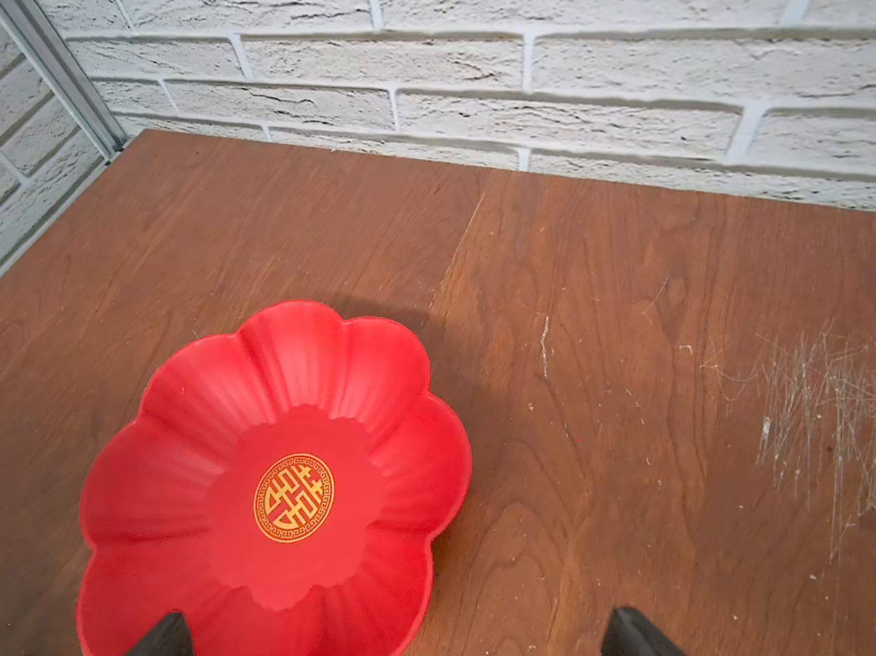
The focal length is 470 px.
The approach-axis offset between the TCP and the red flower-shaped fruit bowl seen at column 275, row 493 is 20.5 centimeters.
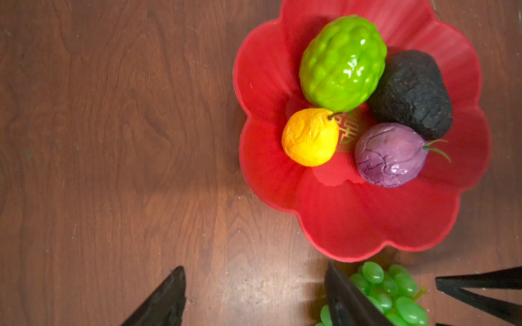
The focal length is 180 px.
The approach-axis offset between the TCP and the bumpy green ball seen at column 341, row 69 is 11.4 centimeters.
